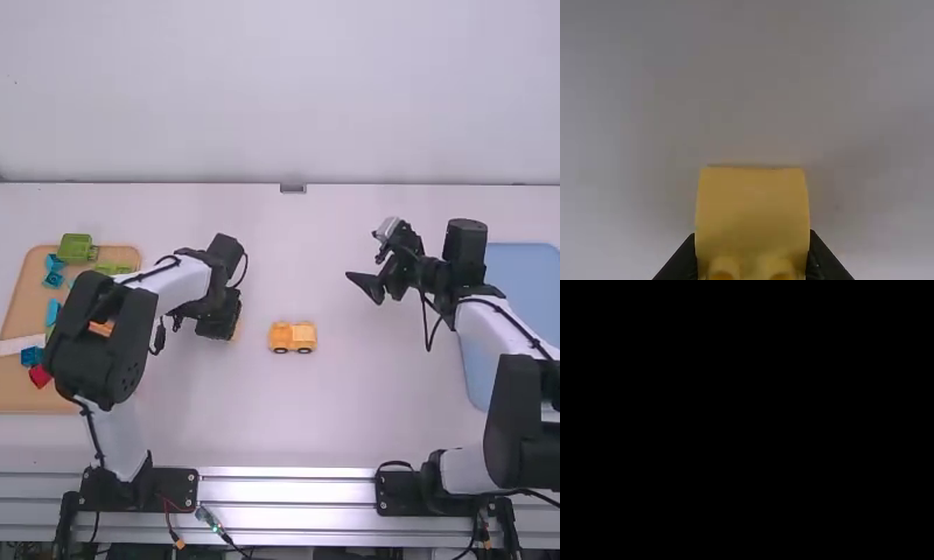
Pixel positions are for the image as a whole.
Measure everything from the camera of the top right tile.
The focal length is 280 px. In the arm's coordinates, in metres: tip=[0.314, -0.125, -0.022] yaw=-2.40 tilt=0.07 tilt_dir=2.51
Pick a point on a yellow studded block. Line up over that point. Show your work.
Yellow studded block: at (752, 210)
Spot straight below the gripper: (751, 248)
Gap right in the picture ≈ 0.000 m
Gap up in the picture ≈ 0.024 m
Picture right, in the arm's axes = (cos(yaw), sin(yaw)) = (cos(-2.40), sin(-2.40)) = (-0.737, -0.675)
Picture up, in the arm's axes = (-sin(yaw), cos(yaw)) = (0.675, -0.737)
Move = gap right × picture right + gap up × picture up = 0.000 × (-0.737, -0.675) + 0.024 × (0.675, -0.737) = (0.016, -0.018) m
New position = tip + move = (0.314, -0.125) + (0.016, -0.018) = (0.330, -0.143) m
Distance to move = √(0.016² + (-0.018)²) = 0.024 m
Lined up to begin with (within 0.02 m)? 0.024 ≥ 0.02, so no
